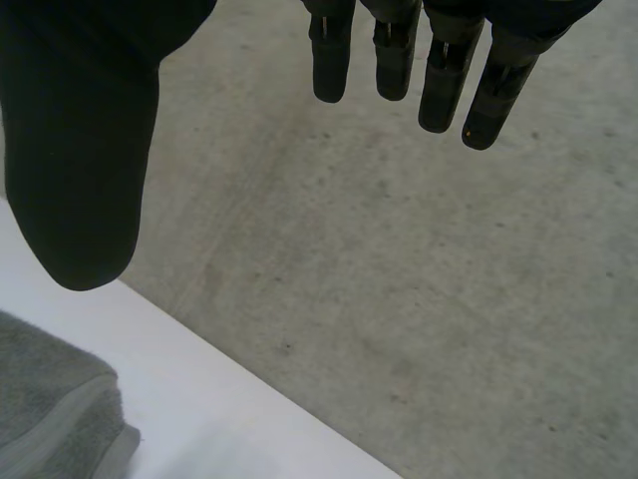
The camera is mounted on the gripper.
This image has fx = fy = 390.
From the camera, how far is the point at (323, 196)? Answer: 68.1 cm
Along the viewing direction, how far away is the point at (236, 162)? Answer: 70.4 cm
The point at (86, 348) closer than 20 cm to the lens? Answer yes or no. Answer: No
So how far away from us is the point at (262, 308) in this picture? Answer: 70.0 cm
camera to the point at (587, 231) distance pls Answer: 61.6 cm
